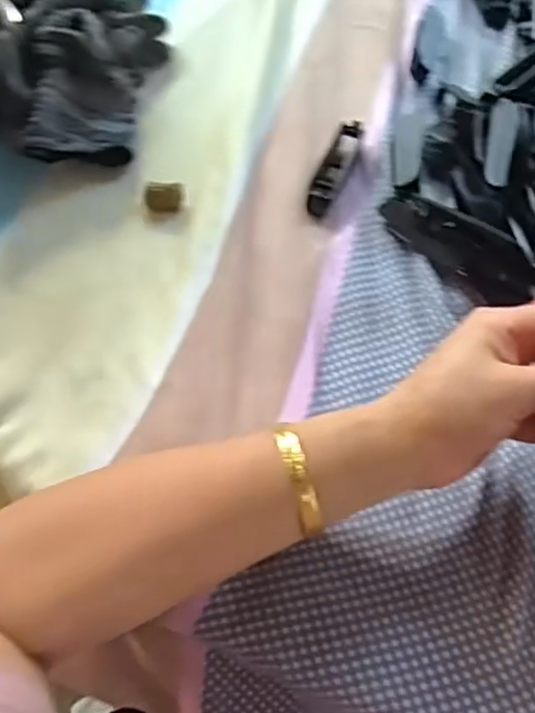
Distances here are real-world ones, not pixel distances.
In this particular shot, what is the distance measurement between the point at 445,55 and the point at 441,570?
0.38m

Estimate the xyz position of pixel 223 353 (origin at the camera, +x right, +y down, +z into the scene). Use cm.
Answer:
(-2.3, -0.1, 38.9)

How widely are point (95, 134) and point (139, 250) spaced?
90 millimetres

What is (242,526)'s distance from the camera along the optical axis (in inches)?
11.41

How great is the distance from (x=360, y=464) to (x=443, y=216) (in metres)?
0.18

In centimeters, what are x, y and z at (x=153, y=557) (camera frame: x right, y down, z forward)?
(-4.5, 8.2, 28.4)

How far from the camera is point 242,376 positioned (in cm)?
38.1

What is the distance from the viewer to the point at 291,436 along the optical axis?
29.8 cm

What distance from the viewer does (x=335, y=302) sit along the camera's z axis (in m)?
0.40

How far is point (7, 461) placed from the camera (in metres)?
0.38

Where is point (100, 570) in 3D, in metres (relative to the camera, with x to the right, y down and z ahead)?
(-0.065, 0.085, 0.278)

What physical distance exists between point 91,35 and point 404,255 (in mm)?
245

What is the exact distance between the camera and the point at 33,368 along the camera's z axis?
1.318ft

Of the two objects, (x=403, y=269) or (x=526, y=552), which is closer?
(x=526, y=552)

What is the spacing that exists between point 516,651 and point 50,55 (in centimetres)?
43.4

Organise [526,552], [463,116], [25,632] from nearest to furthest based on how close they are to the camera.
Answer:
[25,632]
[526,552]
[463,116]

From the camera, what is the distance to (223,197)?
43.9 cm

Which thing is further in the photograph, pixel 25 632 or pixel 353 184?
pixel 353 184

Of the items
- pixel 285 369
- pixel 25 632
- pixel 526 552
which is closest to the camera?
pixel 25 632

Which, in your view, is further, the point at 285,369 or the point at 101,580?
the point at 285,369

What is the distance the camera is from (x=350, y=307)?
0.40m

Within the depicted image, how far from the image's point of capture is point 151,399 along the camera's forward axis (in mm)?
385

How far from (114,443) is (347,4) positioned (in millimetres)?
394
